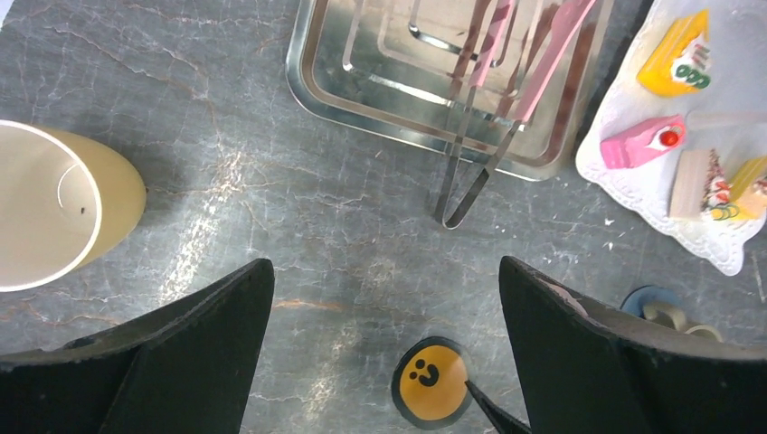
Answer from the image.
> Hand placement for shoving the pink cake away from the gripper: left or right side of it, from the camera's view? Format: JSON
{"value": "left"}
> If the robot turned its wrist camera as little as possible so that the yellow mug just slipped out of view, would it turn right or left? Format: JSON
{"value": "right"}
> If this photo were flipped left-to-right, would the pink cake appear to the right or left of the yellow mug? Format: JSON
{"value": "left"}
